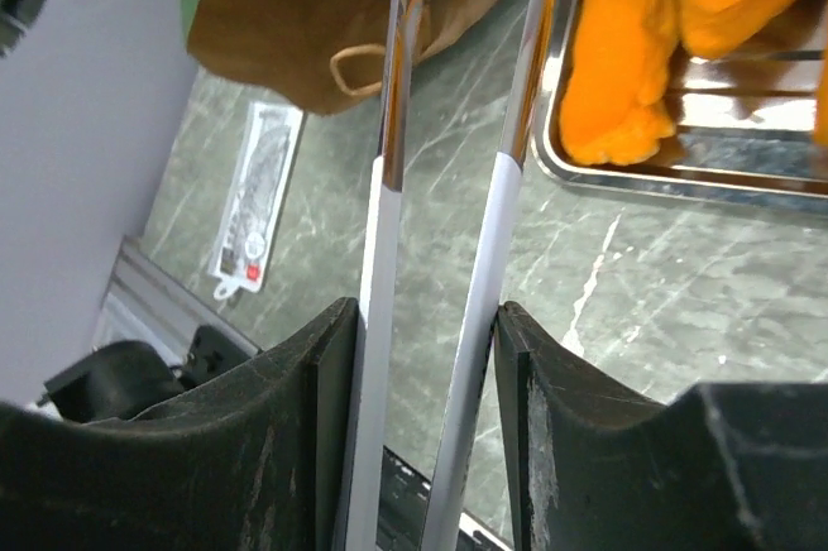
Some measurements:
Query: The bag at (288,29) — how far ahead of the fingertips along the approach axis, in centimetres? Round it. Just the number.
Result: 26
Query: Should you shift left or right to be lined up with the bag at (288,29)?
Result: left
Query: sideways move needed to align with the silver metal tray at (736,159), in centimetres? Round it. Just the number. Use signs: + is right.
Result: 16
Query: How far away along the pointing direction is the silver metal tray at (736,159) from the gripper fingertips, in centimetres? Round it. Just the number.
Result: 15
